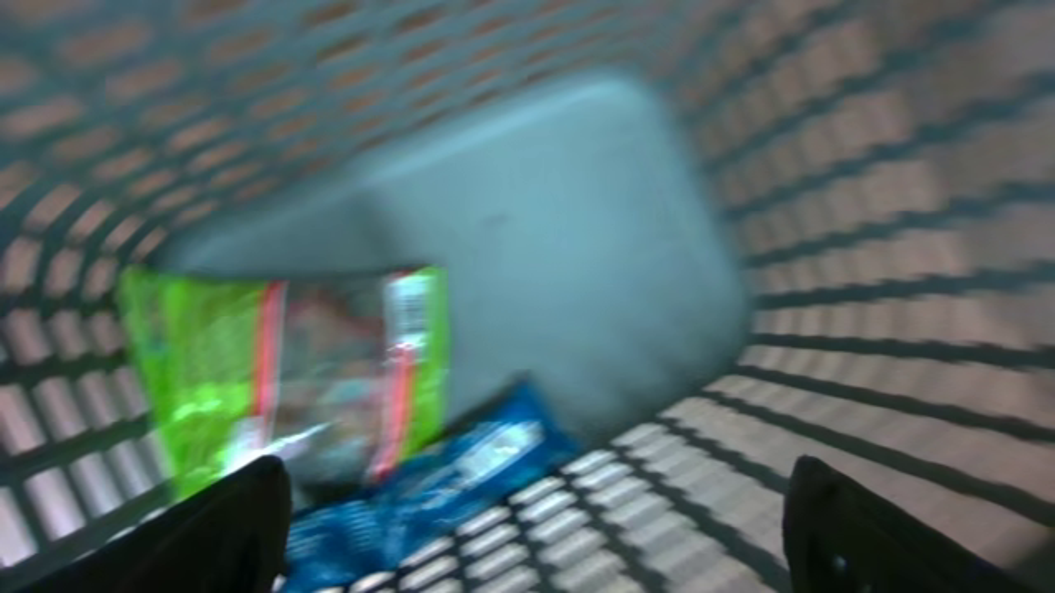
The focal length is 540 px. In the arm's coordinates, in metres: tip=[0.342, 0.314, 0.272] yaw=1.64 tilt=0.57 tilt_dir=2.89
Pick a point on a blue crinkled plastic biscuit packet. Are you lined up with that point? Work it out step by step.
Blue crinkled plastic biscuit packet: at (353, 537)
Spot straight below the gripper: (452, 380)
Offset right in the image ≈ -0.054 m
Offset up in the image ≈ -0.082 m
Image right, in the arm's axes = (cos(yaw), sin(yaw)) = (cos(1.64), sin(1.64)) = (-0.069, 0.998)
Image up, in the arm's axes = (-sin(yaw), cos(yaw)) = (-0.998, -0.069)
Move = offset right × image right + offset up × image up = -0.054 × (-0.069, 0.998) + (-0.082) × (-0.998, -0.069) = (0.086, -0.048) m
Target = tip + move = (0.342, 0.314) + (0.086, -0.048) = (0.428, 0.266) m
Length of the move = √(0.086² + (-0.048)²) = 0.098 m
Lined up (within 0.02 m)? 0.098 ≥ 0.02, so no
